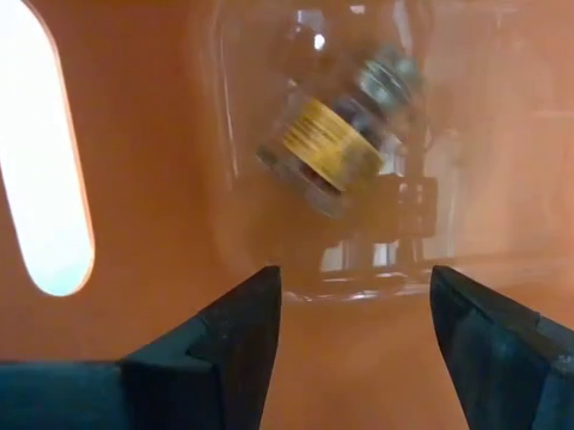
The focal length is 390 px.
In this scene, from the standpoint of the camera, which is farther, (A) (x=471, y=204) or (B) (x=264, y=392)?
(A) (x=471, y=204)

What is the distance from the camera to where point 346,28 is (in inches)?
6.17

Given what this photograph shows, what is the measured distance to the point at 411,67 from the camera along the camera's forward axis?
6.19 inches

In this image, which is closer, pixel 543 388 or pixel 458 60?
pixel 543 388

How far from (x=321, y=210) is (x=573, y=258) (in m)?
0.118

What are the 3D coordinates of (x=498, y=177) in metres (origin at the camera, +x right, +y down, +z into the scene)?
(0.094, -0.017, 0.163)

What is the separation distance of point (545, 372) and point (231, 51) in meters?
0.153

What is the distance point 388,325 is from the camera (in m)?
0.165

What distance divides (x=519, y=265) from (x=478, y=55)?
9.5 cm

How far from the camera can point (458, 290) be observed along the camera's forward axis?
8.4 centimetres

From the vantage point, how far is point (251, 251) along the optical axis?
175 mm

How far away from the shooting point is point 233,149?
168 mm

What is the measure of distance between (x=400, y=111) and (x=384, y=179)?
0.097 ft

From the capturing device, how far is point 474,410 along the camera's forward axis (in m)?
0.078

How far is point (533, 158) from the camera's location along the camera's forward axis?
0.161 m

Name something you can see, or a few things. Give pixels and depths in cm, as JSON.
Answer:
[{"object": "jar", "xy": [334, 149], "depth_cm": 15.1}]

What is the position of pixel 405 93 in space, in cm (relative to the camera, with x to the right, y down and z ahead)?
(5.0, -5.1, 15.9)

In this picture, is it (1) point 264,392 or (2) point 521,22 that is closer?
(1) point 264,392
